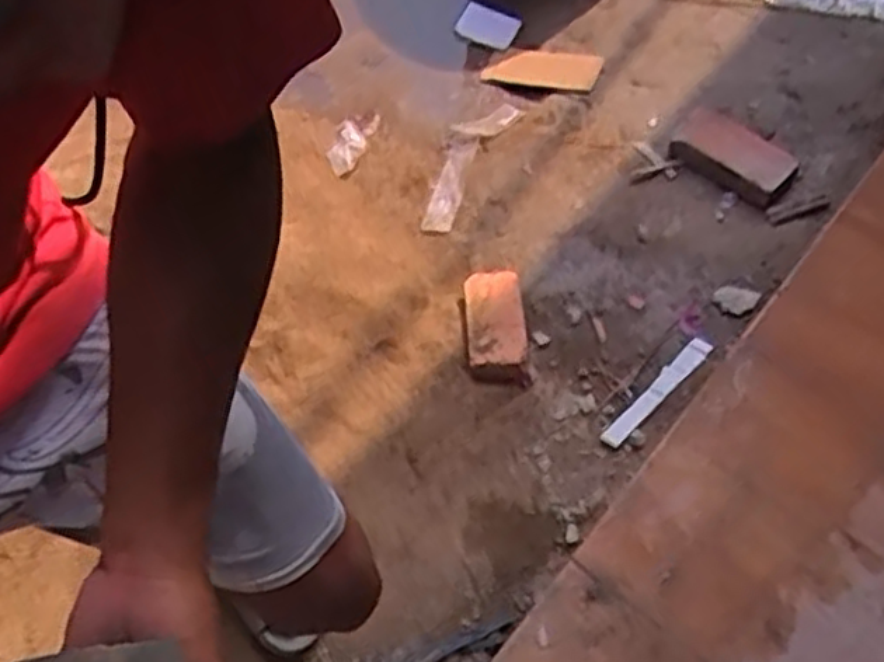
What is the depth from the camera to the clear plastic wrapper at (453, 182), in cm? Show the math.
Edges: (464, 143), (434, 232)
Physical size across the line of sight ≈ 15.2 cm
Size in the image = √((464 - 434)² + (232 - 143)²) = 94 px
Focal length ≈ 940 px
Depth = focal length · physical size / size in the image = 940 · 15.2 / 94 = 152.0 cm
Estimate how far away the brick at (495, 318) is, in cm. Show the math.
Edges: (492, 271), (499, 365)
Physical size across the line of sight ≈ 13.0 cm
Size in the image = √((499 - 492)² + (365 - 271)²) = 94 px
Depth = focal length · physical size / size in the image = 940 · 13.0 / 94 = 130.0 cm
